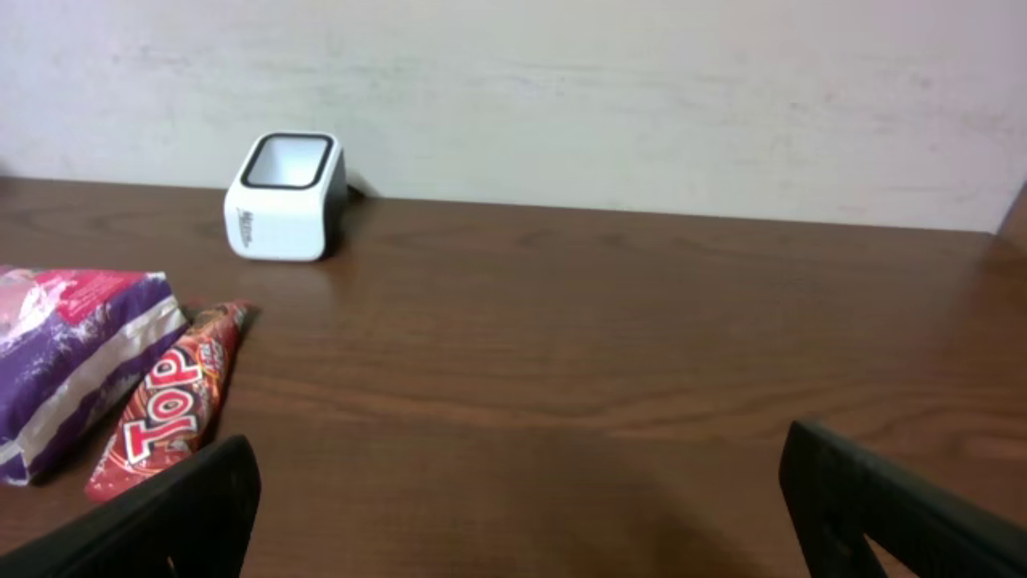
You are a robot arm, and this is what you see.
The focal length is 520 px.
Output the position of the white barcode scanner relative to the camera: x, y, z in millimeters, axes x right, y down, z forward.
(-200, -59, 454)

where is the red snack packet relative to the camera? answer as x, y, z in millimeters, using x right, y down, z forward.
(-192, 69, 294)

